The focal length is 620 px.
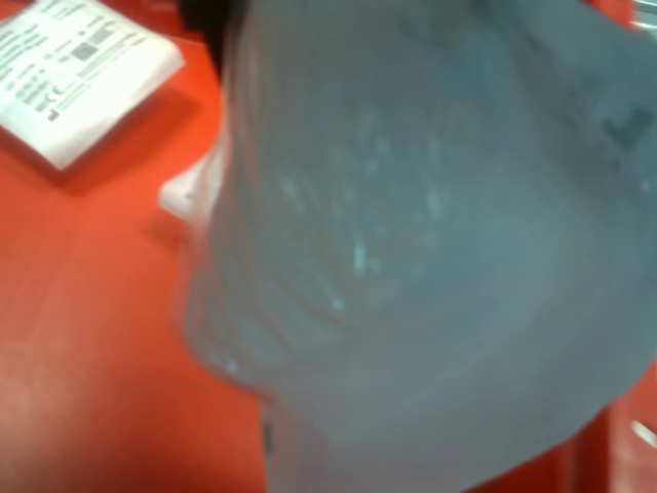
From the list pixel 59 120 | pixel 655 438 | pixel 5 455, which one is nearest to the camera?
pixel 655 438

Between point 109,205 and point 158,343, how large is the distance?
63 mm

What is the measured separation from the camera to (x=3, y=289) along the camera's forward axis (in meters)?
0.23

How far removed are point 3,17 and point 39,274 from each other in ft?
0.46

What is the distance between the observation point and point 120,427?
211mm

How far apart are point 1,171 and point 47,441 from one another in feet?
0.37

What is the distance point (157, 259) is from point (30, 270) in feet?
0.15

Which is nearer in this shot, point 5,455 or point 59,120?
point 5,455

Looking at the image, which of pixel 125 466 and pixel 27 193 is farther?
pixel 27 193

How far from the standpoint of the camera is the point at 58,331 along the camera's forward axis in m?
0.22

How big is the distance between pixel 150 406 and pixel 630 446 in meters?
0.15

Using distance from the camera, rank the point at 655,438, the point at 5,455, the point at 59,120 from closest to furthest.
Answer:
the point at 655,438 → the point at 5,455 → the point at 59,120

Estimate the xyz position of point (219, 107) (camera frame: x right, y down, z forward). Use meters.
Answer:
(-0.050, -0.060, 0.286)

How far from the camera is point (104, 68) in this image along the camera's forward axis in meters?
0.25

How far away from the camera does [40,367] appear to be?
0.712ft

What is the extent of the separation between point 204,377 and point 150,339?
2.5 centimetres

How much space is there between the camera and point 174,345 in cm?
22.7

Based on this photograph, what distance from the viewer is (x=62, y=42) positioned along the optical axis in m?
0.25

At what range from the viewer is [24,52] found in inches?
9.83

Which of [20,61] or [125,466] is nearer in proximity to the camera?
[125,466]

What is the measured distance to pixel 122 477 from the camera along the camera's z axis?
0.20 metres

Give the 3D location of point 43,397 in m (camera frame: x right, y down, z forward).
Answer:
(-0.096, 0.053, 0.212)

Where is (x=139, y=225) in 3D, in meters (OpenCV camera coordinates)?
(-0.075, -0.006, 0.250)
